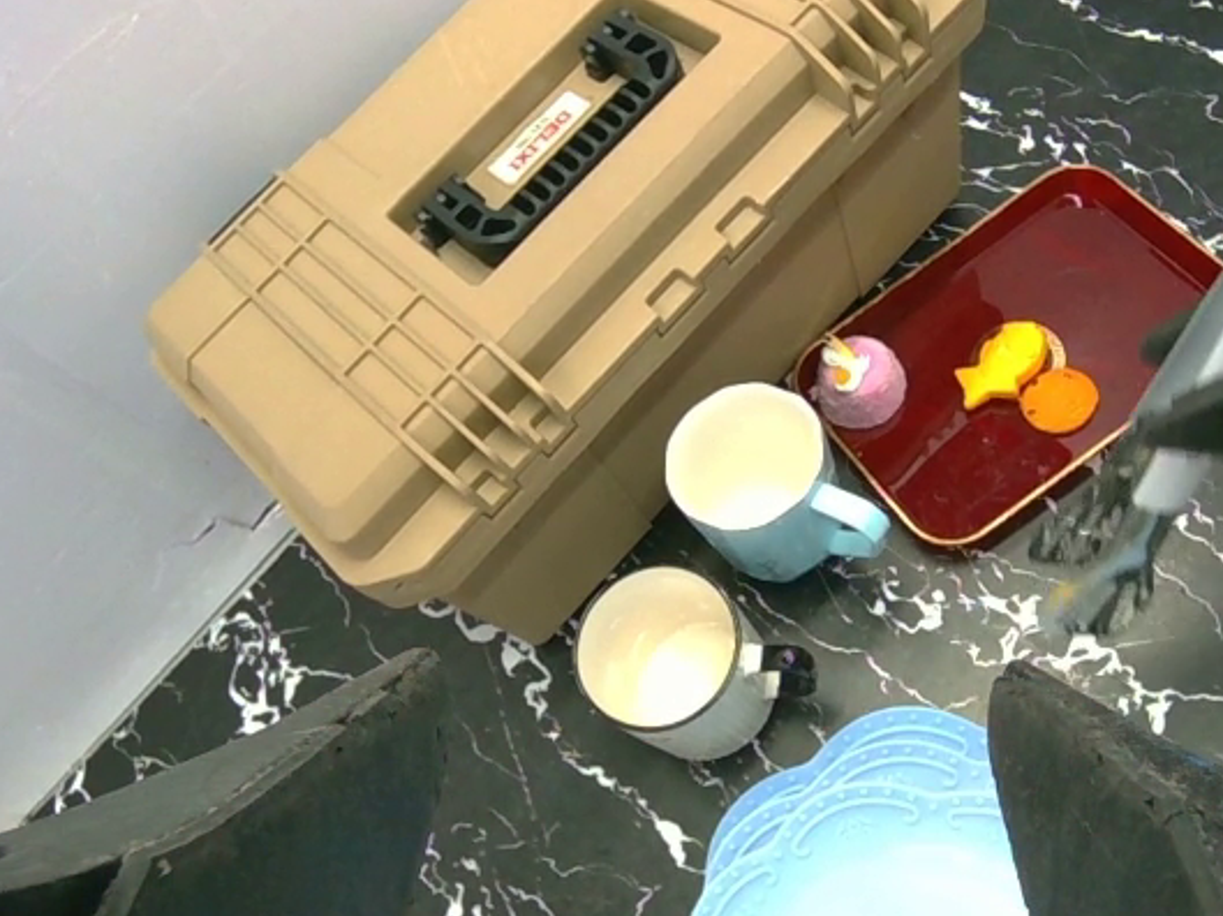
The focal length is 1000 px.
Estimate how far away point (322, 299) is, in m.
0.476
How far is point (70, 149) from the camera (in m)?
0.514
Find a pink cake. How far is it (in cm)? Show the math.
Location: (861, 373)
Edges: (860, 336), (860, 429)
Size in pixels = 429 - 336 = 93 px
Physical size ~ 5.5 cm
Depth = focal length * physical size / size in pixels = 1000 * 5.5 / 93 = 59.1 cm
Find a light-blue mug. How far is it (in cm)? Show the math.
Location: (752, 473)
Edges: (705, 535), (829, 451)
Size in pixels = sqrt((829 - 705)**2 + (535 - 451)**2) = 150 px
Physical size ~ 7.5 cm
Depth = focal length * physical size / size in pixels = 1000 * 7.5 / 150 = 50.0 cm
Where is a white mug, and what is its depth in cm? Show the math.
Location: (685, 674)
Edges: (634, 737), (731, 605)
Size in pixels = sqrt((731 - 634)**2 + (737 - 605)**2) = 164 px
Physical size ~ 8.0 cm
Depth = focal length * physical size / size in pixels = 1000 * 8.0 / 164 = 48.8 cm
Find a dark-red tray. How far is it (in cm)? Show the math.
Location: (1078, 262)
Edges: (860, 471), (1185, 234)
Size in pixels = sqrt((1185 - 860)**2 + (471 - 234)**2) = 402 px
Physical size ~ 24.1 cm
Depth = focal length * physical size / size in pixels = 1000 * 24.1 / 402 = 60.0 cm
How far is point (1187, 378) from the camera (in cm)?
32.6
